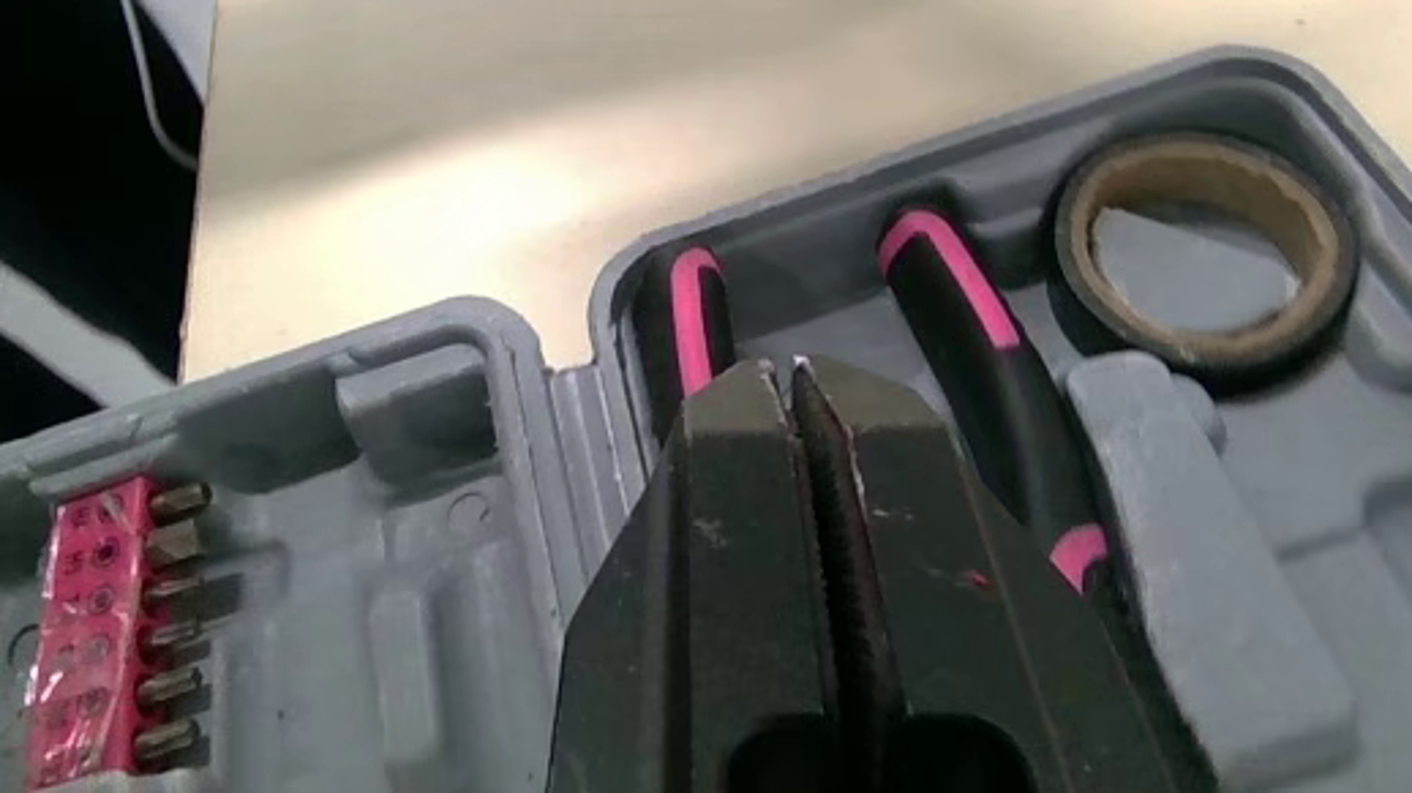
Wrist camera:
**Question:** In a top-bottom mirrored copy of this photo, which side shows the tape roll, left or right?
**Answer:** Right.

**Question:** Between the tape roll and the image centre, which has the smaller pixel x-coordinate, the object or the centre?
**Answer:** The centre.

